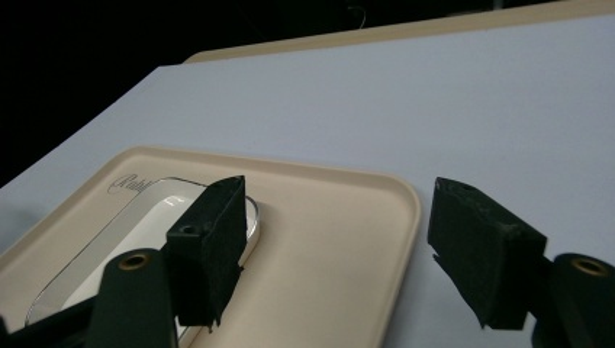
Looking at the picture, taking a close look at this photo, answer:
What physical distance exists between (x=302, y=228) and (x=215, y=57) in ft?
1.485

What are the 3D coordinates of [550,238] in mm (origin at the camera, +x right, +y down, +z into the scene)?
(132, 34, 169)

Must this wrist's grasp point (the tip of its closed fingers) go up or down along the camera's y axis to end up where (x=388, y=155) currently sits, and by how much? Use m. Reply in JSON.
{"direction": "up", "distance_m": 0.023}

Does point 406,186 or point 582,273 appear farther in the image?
point 406,186

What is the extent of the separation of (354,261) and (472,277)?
118 millimetres

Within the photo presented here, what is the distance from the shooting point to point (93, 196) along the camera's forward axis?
364 mm

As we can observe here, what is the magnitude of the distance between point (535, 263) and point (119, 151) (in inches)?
18.70

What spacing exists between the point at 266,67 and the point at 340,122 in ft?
0.659

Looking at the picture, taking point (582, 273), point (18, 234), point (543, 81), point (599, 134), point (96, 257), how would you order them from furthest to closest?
point (18, 234)
point (96, 257)
point (543, 81)
point (599, 134)
point (582, 273)

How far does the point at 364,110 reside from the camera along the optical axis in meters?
0.301

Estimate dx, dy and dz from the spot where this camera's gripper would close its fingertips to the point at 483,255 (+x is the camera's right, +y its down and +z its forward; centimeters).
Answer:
(3.4, 1.1, -3.7)

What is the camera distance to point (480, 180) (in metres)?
0.208

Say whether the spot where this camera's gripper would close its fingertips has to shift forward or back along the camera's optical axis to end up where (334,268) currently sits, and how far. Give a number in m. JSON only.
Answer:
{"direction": "forward", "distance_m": 0.084}

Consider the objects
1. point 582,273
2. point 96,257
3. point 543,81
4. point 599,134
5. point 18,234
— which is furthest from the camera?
point 18,234

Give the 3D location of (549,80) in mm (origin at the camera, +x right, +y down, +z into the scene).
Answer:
(192, -75, 246)

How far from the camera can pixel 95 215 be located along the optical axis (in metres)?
0.336

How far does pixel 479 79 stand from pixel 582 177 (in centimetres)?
12.5

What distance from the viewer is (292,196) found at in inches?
9.91

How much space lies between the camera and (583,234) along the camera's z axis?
0.165 meters

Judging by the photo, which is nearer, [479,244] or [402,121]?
[479,244]

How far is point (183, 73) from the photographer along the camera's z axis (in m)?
0.559

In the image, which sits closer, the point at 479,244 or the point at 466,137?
the point at 479,244

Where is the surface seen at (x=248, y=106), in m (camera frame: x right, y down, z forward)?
(-0.071, -0.084, 0.388)

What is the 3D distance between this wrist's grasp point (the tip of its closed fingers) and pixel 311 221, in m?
0.119

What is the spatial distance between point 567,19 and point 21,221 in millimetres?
631

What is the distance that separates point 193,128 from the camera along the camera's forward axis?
40.1cm

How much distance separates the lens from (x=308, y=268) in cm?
20.2
